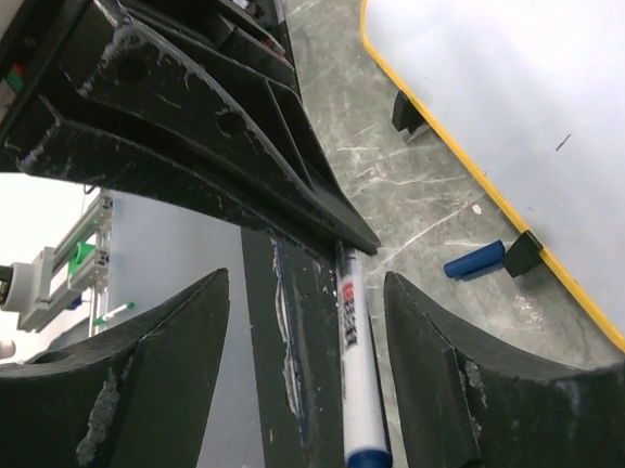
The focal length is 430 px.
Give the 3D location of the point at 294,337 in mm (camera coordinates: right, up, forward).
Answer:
(-16, -93, 386)

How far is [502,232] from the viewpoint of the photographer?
0.277m

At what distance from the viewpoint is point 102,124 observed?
113 mm

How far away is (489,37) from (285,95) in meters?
0.139

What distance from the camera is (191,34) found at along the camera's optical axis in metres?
0.129

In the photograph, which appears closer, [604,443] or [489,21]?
[604,443]

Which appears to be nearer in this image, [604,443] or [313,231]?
[604,443]

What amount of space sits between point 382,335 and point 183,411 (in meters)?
0.242

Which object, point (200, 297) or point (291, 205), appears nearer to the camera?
point (200, 297)

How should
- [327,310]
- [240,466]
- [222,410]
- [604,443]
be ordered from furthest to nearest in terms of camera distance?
[222,410] → [240,466] → [327,310] → [604,443]

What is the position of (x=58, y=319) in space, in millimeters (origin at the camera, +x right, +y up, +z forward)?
(-567, -190, 953)

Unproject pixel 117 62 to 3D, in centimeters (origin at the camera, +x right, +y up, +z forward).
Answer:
(-4.6, 4.0, 10.0)

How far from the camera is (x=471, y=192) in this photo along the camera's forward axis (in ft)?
0.980

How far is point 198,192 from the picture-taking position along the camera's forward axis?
0.140m

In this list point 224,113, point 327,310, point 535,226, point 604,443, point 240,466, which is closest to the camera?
point 604,443

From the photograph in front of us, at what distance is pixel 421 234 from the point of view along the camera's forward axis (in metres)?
0.321

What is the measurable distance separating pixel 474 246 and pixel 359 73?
217 millimetres

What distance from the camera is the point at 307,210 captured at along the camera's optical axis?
0.151 metres

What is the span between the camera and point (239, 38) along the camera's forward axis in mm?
144

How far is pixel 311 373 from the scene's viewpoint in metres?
0.363

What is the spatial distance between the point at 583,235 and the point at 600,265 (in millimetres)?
16

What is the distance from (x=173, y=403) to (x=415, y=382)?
5.3 centimetres

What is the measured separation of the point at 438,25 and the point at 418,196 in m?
0.121
